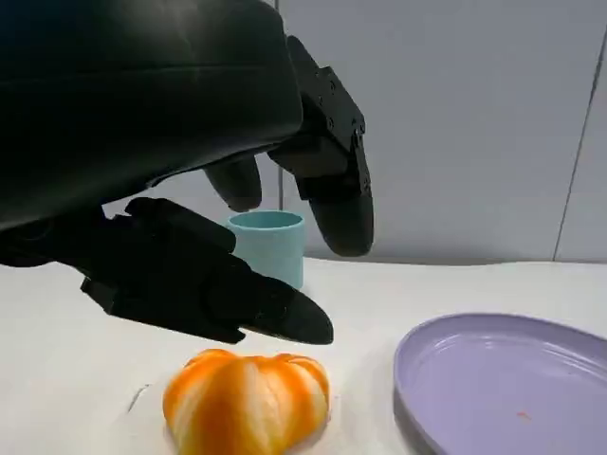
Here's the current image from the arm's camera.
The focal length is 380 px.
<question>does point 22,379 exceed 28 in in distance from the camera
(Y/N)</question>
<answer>N.</answer>
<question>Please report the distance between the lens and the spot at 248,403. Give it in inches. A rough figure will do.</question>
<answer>8 in.</answer>
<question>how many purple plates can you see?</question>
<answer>just one</answer>
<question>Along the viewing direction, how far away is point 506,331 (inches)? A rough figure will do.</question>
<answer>13 in.</answer>
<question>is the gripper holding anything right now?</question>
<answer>no, its fingers are open and don't seem to be holding anything.</answer>
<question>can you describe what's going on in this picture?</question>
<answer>a dark robotic gripper reaches in from the left over a white table. below it is a rounded orange and white object, with a light teal cup behind and a purple plate off to the right. the background is a plain pale grey wall or panel.</answer>
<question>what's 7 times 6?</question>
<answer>7 times 6 is 42.</answer>
